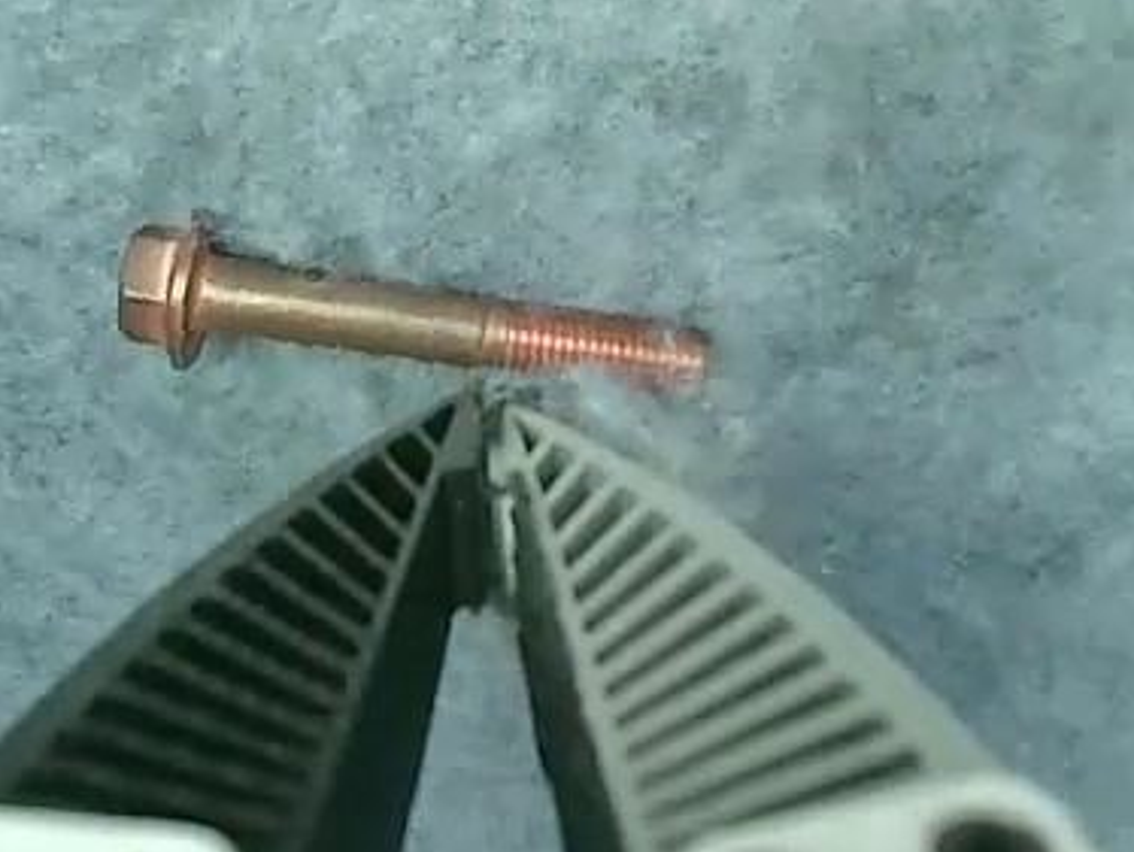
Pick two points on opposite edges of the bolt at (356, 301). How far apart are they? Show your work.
True size ~ 6.6 cm
Endpoints: (118, 291), (633, 313)
Size in the image = sqrt((633 - 118)**2 + (313 - 291)**2) = 515 px
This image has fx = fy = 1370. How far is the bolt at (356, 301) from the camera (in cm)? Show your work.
Distance from the camera = focal length * true size / size in the image = 1370 * 6.6 / 515 = 17.6 cm
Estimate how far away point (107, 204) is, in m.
0.176
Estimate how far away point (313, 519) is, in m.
0.115
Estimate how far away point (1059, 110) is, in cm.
16.0
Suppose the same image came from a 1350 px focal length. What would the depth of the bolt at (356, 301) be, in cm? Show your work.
Distance from the camera = focal length * true size / size in the image = 1350 * 6.6 / 515 = 17.3 cm
